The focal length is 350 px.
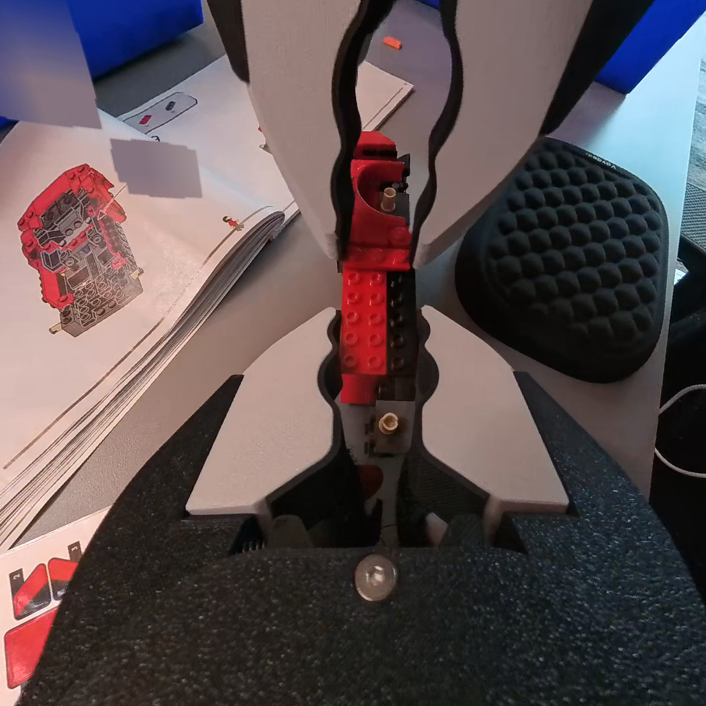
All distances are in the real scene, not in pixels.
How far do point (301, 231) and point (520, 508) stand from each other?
0.186m

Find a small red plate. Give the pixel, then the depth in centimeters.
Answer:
(377, 256), 12.5 centimeters

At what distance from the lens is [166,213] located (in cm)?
17.6

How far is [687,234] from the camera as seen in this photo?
0.966 ft

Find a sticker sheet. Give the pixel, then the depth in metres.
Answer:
[15,621], 0.130 metres

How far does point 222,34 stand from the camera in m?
0.075

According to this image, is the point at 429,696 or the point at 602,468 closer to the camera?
the point at 429,696

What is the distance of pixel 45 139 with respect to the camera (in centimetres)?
18.1

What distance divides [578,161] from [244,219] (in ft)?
0.774

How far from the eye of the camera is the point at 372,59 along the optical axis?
0.284m

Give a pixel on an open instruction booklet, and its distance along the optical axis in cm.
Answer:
(96, 257), 17.4 cm

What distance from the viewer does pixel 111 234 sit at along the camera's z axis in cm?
17.5

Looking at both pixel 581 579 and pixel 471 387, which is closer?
pixel 581 579

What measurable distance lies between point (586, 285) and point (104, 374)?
0.826ft

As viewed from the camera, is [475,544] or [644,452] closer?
[475,544]

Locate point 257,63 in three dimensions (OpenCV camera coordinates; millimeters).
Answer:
(-22, -66, 78)

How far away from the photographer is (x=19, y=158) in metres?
0.180

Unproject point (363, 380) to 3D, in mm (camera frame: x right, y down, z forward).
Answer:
(5, 10, 136)

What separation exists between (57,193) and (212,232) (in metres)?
0.078

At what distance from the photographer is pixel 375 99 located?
261 millimetres
